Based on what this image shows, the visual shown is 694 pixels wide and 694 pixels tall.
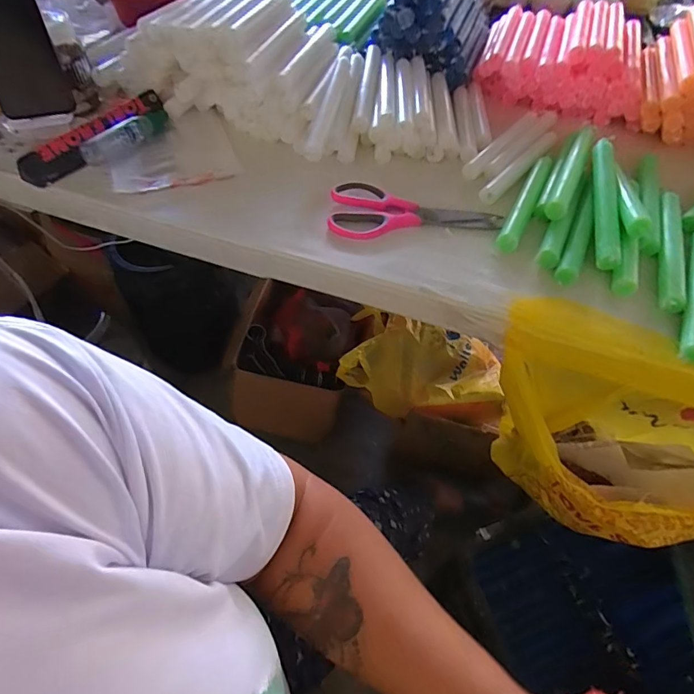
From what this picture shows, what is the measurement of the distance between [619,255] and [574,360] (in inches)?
5.15

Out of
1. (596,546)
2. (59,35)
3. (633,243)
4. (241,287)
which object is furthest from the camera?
(241,287)

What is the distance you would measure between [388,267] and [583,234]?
0.733 feet

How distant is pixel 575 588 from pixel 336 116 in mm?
934

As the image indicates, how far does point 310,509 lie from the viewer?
0.308 m

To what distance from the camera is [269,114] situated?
59.5 cm

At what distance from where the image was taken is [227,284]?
1.061 meters

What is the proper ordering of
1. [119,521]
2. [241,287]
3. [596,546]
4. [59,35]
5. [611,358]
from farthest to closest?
[241,287], [596,546], [59,35], [611,358], [119,521]

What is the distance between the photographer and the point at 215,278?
103.4 cm

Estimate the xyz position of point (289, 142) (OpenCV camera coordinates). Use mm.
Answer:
(-79, -282, 604)

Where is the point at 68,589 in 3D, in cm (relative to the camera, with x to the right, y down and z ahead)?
(-9.3, 8.1, 14.7)

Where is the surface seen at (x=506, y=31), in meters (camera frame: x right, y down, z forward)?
(0.266, -0.526, 0.730)

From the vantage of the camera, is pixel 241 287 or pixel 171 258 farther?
pixel 241 287

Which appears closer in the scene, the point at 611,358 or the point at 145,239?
the point at 611,358

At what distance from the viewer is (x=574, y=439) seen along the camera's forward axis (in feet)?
1.913

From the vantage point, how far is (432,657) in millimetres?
262

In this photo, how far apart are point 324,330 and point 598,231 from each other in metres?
0.761

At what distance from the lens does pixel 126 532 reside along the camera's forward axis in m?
0.175

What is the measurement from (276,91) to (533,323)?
43.9cm

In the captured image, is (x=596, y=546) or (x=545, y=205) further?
(x=596, y=546)

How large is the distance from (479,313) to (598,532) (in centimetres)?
32.4

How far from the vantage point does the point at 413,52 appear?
27.35 inches

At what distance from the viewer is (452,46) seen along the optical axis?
686 mm
